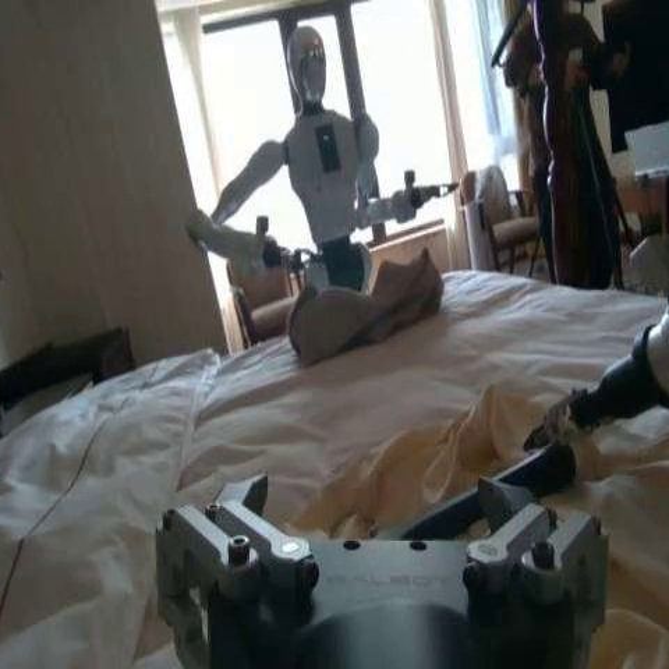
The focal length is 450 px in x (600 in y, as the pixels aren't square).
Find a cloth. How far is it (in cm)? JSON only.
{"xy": [335, 319], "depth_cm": 127.6}
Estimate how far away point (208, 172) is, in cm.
408.7
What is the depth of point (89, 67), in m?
2.976
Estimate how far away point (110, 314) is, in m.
3.096
